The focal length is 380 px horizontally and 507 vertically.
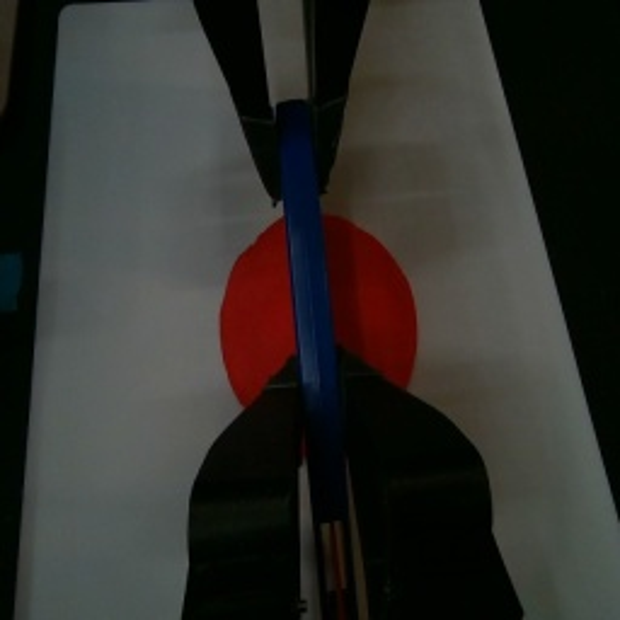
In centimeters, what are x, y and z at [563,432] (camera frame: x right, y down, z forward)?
(12.1, 4.3, 18.0)

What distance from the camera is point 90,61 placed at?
210 millimetres

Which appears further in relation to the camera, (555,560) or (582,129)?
(582,129)

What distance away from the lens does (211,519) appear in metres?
0.070

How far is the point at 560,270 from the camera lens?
20.0 centimetres

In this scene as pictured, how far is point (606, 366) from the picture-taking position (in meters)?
0.190

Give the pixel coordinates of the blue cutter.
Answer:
(311, 291)

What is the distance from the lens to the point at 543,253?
0.200 m

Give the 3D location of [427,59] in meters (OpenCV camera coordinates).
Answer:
(0.069, -0.113, 0.224)

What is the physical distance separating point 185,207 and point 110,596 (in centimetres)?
13.6

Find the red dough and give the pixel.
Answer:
(265, 320)

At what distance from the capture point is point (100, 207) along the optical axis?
0.192 m

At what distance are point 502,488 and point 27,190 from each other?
0.840 feet

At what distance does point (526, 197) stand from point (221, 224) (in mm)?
165

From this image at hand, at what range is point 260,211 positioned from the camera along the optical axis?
0.195m

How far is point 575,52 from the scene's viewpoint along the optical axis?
23.2cm

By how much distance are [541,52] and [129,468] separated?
0.288 metres

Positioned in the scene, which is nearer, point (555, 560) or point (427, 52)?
point (555, 560)
